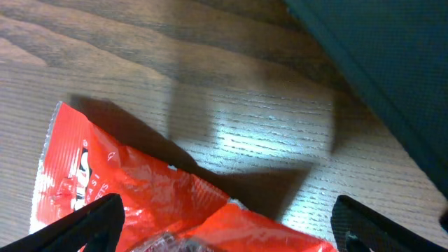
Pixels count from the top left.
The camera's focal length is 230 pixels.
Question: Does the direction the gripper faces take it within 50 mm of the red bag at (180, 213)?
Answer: Yes.

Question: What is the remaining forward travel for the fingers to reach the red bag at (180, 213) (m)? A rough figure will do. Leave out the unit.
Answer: 0.01

